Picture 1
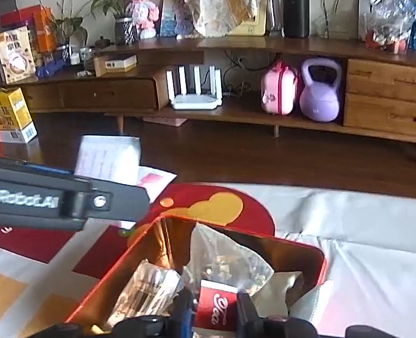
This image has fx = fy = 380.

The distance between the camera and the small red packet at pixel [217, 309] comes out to 0.124 m.
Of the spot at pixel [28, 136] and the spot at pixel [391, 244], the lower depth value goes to the spot at pixel [391, 244].
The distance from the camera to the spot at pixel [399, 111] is 1.389 m.
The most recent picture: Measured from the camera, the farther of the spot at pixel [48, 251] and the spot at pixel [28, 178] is the spot at pixel [48, 251].
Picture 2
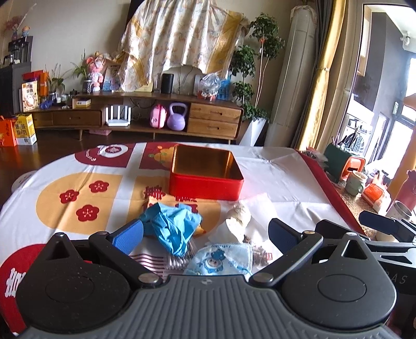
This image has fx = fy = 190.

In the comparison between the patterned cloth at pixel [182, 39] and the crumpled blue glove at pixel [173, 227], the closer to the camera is the crumpled blue glove.
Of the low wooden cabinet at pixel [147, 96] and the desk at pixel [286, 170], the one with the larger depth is the low wooden cabinet.
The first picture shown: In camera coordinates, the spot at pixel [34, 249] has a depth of 0.459 m.
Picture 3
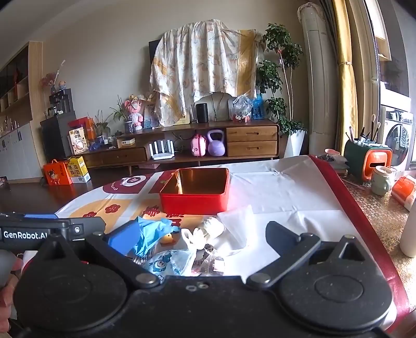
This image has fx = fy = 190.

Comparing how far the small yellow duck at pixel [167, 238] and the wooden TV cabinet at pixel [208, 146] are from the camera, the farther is the wooden TV cabinet.
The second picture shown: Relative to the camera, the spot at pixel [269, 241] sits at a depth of 0.388 m.
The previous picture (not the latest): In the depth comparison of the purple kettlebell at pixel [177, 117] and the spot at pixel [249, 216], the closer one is the spot at pixel [249, 216].
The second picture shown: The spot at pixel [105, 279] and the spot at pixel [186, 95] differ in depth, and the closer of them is the spot at pixel [105, 279].
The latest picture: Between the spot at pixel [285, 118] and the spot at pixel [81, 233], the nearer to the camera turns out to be the spot at pixel [81, 233].
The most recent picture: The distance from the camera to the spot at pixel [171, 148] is 2.085 m.
